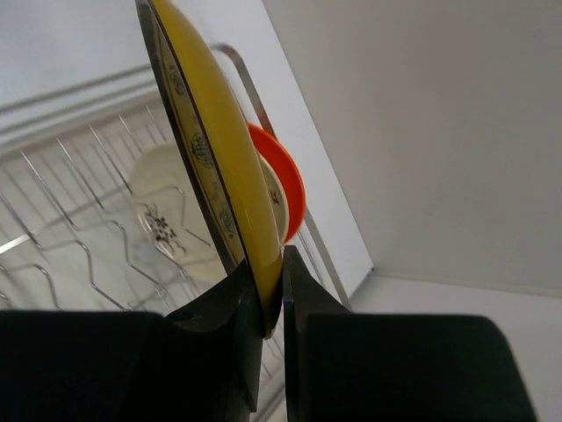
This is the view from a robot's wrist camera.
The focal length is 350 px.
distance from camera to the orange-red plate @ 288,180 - 0.317 metres
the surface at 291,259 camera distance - 0.121 metres
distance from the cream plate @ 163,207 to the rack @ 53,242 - 0.110 metres
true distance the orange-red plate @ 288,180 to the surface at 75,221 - 0.212 metres
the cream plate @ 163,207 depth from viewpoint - 0.388 metres
